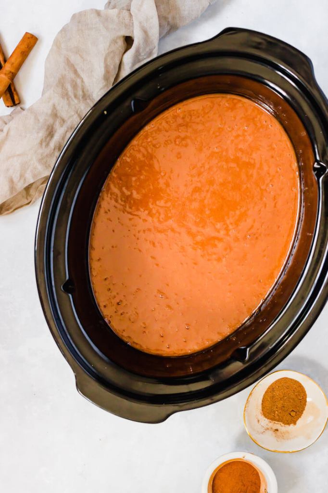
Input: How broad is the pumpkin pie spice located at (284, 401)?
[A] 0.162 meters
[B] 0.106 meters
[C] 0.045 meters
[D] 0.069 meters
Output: C
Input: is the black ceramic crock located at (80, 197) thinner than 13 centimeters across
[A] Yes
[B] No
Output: B
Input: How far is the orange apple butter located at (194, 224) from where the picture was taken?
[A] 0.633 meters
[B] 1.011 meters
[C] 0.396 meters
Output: A
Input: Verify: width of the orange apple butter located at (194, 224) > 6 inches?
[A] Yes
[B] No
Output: A
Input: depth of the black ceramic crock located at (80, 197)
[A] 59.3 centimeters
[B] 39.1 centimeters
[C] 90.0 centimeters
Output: A
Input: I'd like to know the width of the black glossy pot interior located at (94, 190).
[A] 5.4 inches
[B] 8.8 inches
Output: B
